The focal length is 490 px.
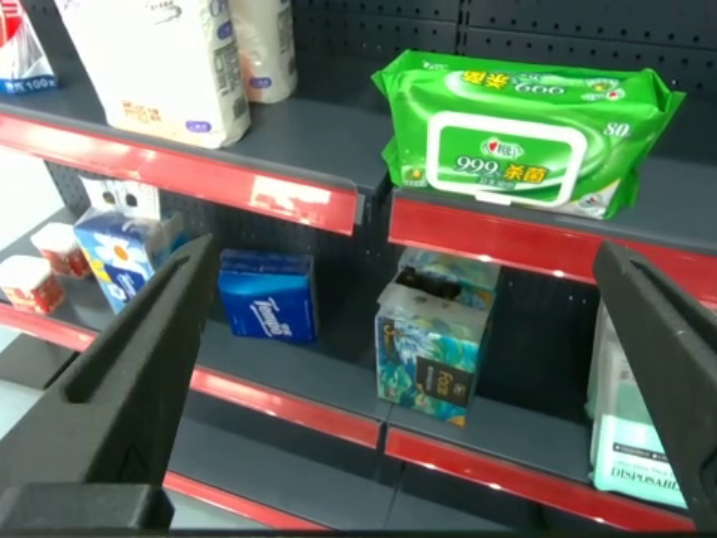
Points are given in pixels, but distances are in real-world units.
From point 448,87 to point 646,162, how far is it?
0.236m

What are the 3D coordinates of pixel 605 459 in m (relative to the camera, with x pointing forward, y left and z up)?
(0.611, -0.316, -0.243)

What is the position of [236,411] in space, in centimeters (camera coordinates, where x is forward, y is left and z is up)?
(113.5, 27.8, -32.9)

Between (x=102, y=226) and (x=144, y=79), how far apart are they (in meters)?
0.370

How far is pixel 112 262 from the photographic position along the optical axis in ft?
2.555

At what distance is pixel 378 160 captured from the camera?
46.1 cm

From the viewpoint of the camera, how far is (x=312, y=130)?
506mm

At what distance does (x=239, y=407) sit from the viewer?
1143 mm

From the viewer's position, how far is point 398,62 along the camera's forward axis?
0.385 metres

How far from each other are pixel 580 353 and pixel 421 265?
34.1 cm

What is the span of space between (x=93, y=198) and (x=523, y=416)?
740mm

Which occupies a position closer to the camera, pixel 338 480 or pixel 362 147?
pixel 362 147

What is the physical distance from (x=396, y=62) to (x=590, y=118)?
152 mm

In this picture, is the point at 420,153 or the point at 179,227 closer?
the point at 420,153

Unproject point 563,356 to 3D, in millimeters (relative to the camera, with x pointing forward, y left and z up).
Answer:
(792, -338, -143)

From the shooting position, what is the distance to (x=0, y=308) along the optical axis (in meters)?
0.963

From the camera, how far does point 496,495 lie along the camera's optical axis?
0.981 meters

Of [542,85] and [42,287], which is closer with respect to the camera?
[542,85]

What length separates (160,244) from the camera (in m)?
0.744

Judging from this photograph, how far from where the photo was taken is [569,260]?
39.4cm

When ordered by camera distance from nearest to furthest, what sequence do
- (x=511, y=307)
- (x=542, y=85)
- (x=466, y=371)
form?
(x=542, y=85) < (x=466, y=371) < (x=511, y=307)

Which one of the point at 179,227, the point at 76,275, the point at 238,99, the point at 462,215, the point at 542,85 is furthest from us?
the point at 76,275

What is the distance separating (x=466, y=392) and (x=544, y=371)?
0.210 metres
